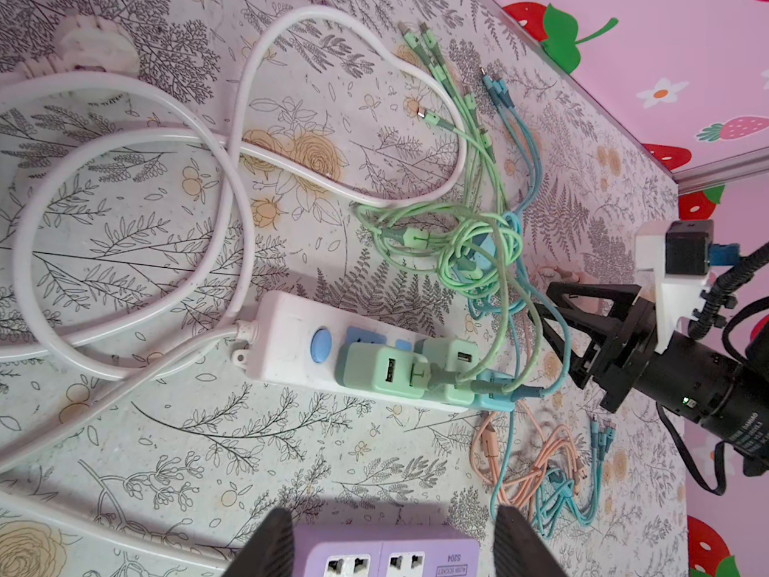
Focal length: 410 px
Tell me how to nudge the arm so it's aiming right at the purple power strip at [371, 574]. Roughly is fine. left: 18 millimetres, down: 184 millimetres
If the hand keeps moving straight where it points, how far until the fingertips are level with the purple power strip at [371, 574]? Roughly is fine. approximately 95 millimetres
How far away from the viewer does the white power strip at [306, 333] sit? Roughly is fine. approximately 251 millimetres
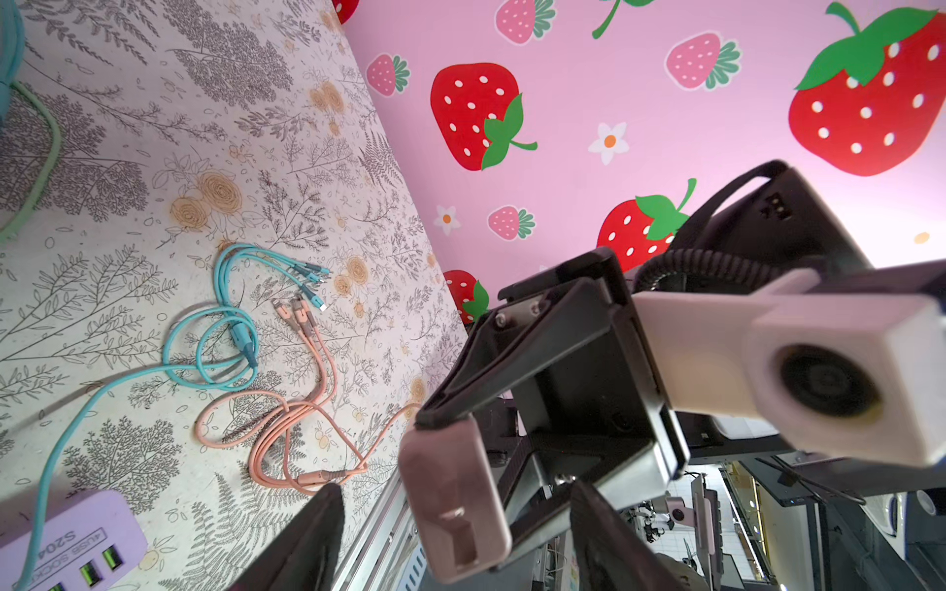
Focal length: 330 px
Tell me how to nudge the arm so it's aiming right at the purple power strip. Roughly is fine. left: 208 millimetres, down: 103 millimetres
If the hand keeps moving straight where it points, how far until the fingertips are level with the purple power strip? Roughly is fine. approximately 49 millimetres
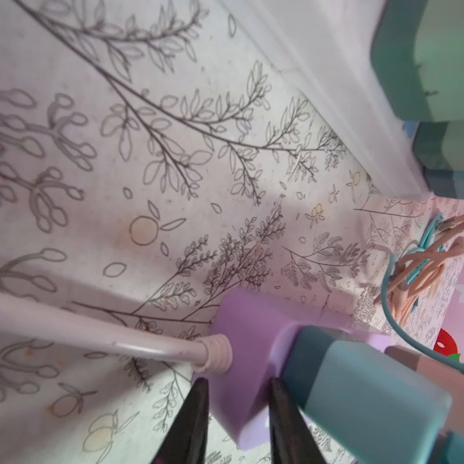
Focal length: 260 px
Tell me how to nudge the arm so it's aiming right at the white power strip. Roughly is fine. right: 21 millimetres, up: 104 millimetres
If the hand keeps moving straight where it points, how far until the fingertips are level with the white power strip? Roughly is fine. approximately 29 millimetres
